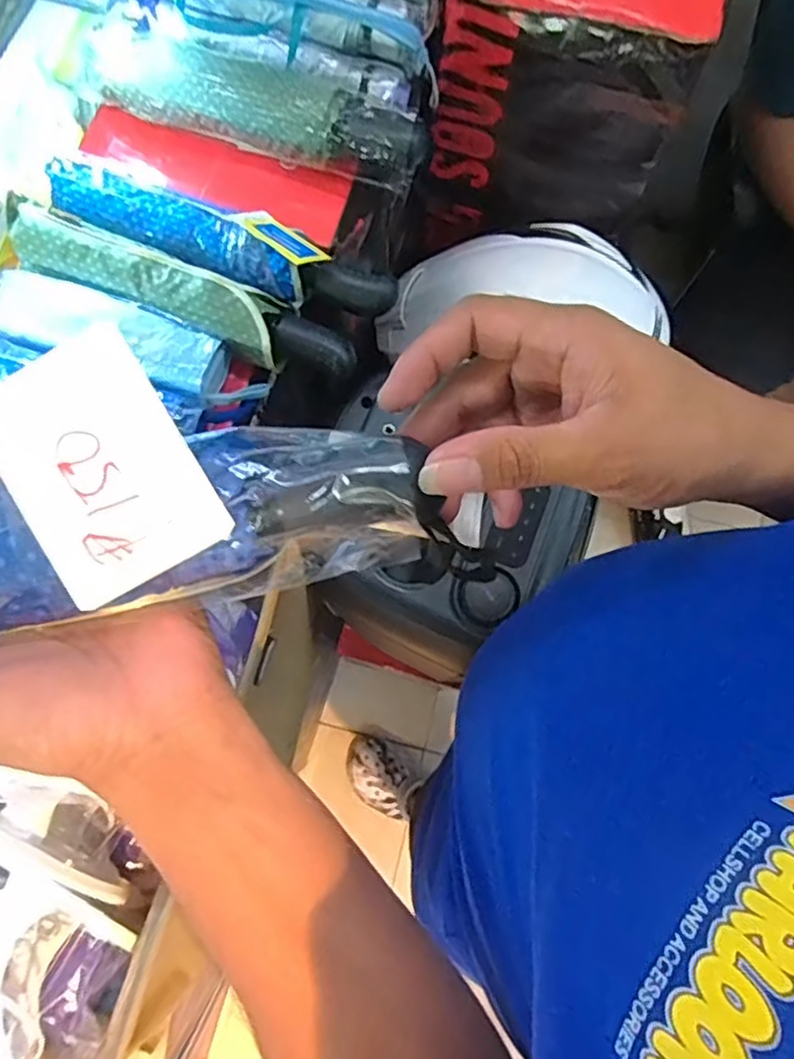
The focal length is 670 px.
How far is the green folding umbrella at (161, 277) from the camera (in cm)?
52.2
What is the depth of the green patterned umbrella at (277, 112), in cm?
54.0
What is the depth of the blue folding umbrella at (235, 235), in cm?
52.8
